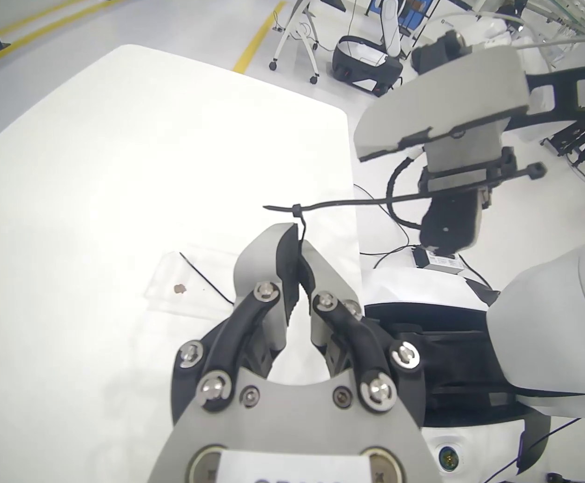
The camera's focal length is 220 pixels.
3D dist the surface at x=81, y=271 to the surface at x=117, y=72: 45.2 centimeters
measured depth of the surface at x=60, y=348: 20.4 centimeters
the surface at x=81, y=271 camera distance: 24.4 centimeters
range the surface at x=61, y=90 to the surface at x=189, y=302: 47.5 centimeters
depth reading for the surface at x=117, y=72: 43.8 centimeters
